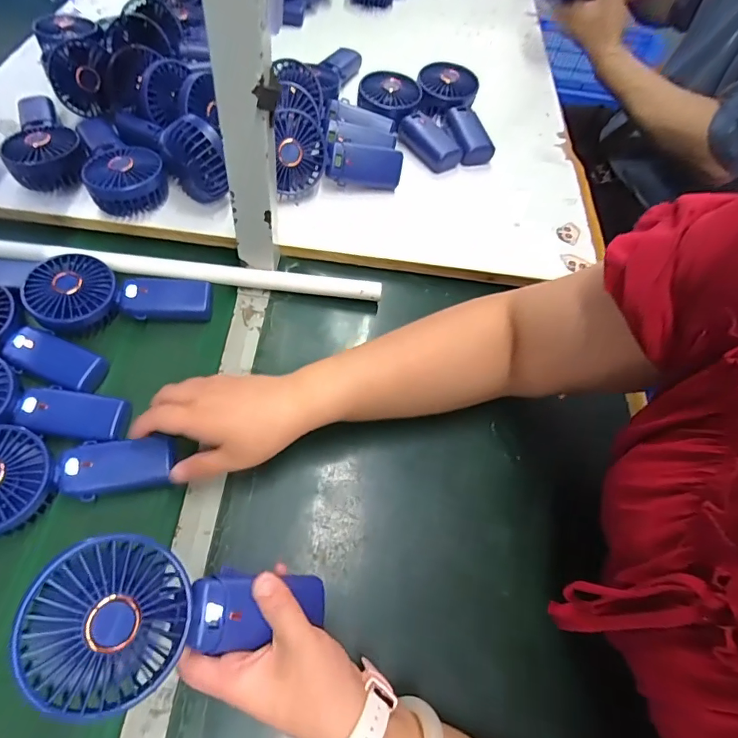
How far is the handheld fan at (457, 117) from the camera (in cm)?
64.0
